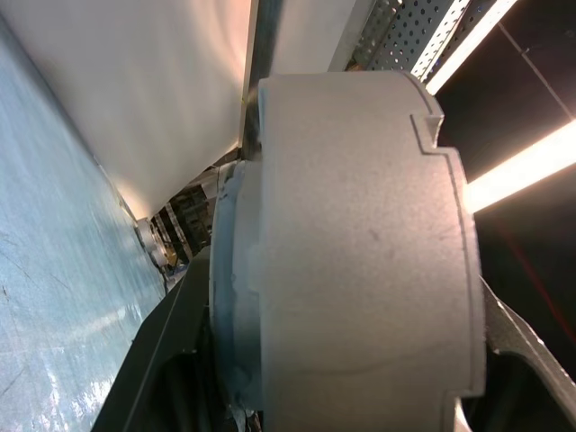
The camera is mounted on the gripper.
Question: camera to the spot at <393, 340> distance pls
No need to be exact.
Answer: 2 inches

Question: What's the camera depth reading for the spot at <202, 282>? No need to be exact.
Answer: 3 inches

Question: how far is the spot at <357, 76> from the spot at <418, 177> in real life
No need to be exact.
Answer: 1 inch

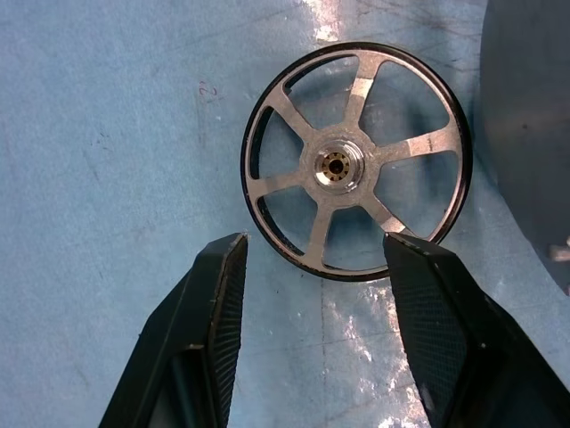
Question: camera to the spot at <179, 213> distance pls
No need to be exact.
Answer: 6 inches

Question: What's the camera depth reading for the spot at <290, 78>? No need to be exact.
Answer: 5 inches

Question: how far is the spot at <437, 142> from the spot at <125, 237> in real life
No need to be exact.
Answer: 6 inches

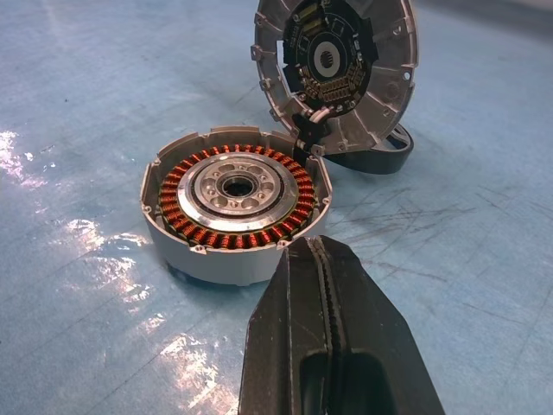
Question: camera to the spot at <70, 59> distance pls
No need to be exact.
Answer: 13 inches

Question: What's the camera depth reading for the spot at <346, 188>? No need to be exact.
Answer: 9 inches

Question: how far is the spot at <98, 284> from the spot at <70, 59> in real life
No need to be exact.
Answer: 10 inches

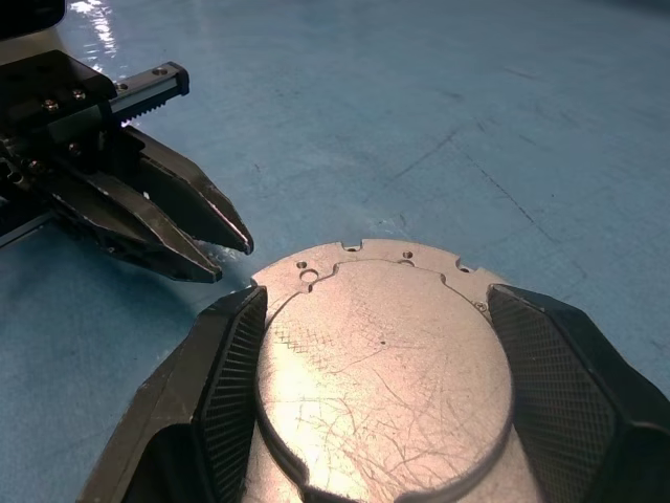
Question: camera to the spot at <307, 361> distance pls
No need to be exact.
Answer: 4 inches

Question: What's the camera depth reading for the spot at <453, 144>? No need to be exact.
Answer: 9 inches

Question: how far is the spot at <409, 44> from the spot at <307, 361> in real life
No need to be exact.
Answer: 12 inches

